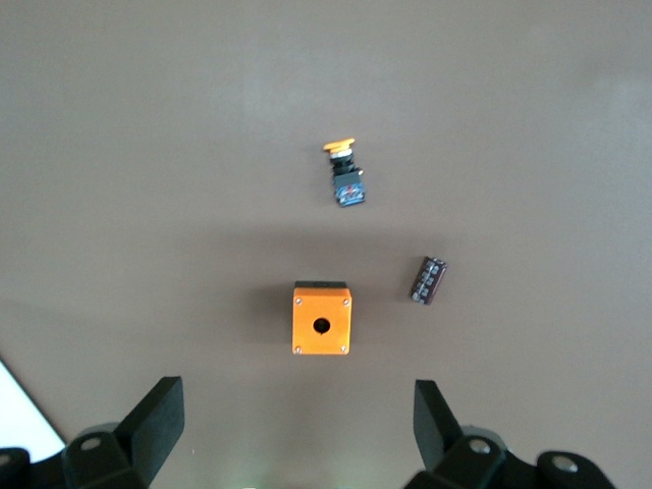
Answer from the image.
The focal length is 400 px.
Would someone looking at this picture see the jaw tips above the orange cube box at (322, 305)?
no
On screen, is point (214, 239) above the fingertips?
yes
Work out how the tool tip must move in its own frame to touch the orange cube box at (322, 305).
0.6 centimetres to the right; 5.0 centimetres down; 31.7 centimetres forward
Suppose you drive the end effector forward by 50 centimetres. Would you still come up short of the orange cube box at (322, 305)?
no
